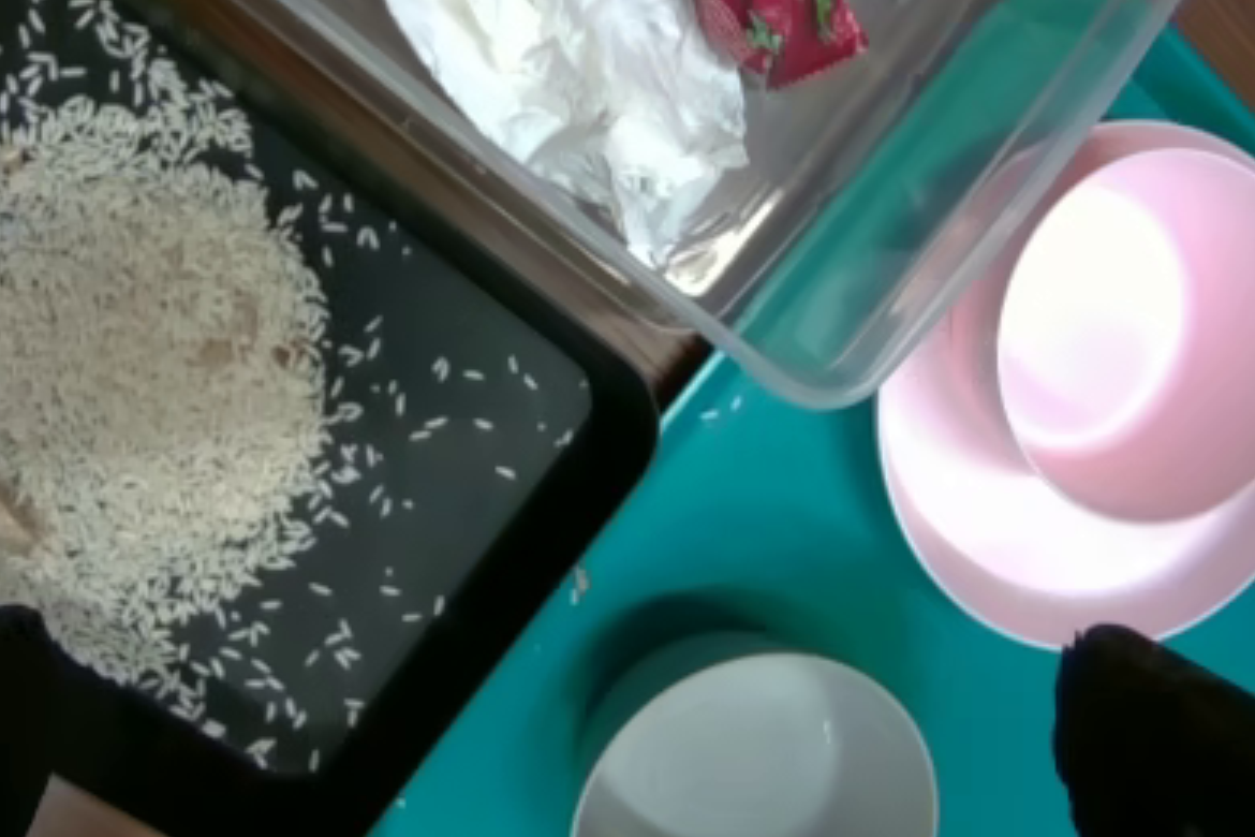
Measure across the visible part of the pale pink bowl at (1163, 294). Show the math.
Physical span ≈ 12.4 cm
Edge pixels: (1096, 506), (1226, 160)
Span in the image = √((1226 − 1096)² + (506 − 160)²) = 370 px
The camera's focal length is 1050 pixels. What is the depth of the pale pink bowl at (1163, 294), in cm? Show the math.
Depth = focal length × physical span / span in the image = 1050 × 12.4 / 370 = 35.2 cm
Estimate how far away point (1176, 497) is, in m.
0.349
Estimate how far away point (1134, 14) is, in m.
0.257
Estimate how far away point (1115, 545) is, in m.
0.386
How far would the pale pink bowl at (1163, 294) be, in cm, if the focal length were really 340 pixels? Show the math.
Depth = focal length × physical span / span in the image = 340 × 12.4 / 370 = 11.4 cm
